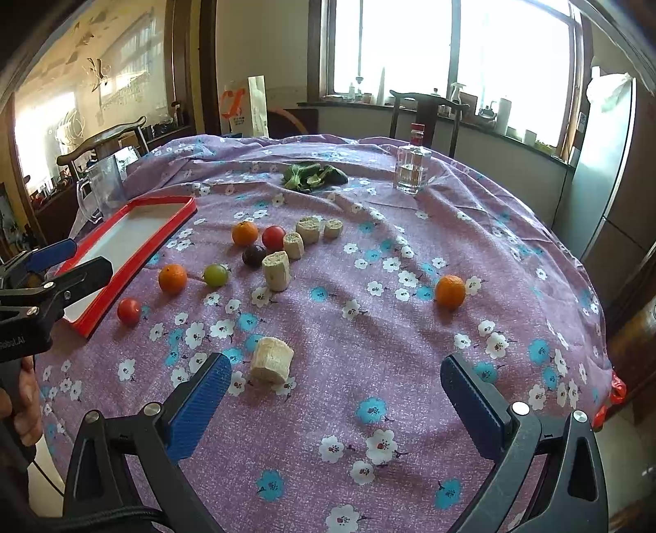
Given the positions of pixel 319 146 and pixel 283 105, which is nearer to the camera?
pixel 319 146

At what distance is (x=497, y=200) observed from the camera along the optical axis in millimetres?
411

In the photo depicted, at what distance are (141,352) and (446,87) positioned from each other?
71.11 inches

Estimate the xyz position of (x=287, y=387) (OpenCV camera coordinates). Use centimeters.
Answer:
(-3.8, 8.6, 19.0)

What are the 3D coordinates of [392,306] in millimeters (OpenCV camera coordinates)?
(61, 25, 257)

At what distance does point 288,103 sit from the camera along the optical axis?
4.817 ft

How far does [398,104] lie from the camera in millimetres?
1169

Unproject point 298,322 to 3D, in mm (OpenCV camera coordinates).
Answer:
(-34, 38, 237)

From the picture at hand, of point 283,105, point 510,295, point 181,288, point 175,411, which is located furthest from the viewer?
point 283,105

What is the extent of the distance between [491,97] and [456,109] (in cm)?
31.0

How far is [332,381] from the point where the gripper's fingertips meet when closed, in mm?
81

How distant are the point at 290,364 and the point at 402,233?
248 mm

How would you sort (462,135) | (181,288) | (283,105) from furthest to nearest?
(283,105) > (462,135) > (181,288)

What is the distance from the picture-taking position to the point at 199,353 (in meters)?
0.207

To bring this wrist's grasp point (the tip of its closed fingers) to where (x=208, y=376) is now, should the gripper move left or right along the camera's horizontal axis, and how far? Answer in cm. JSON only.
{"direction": "left", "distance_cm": 5.0}

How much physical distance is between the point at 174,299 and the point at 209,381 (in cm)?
21.8

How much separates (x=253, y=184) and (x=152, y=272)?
26.0 cm

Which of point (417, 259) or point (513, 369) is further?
point (417, 259)

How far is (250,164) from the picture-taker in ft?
1.786

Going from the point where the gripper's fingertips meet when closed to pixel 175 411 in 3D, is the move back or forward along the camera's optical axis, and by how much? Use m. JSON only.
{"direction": "back", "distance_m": 0.068}

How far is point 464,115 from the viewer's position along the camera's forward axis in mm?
1130

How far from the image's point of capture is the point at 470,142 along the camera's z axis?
119.6 centimetres

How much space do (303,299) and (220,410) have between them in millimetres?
138

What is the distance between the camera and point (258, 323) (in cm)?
23.6

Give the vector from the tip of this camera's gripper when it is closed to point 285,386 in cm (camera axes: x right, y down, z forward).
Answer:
(-4.0, 4.8, 6.2)

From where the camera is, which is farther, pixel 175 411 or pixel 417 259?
pixel 417 259

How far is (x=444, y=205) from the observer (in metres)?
0.365
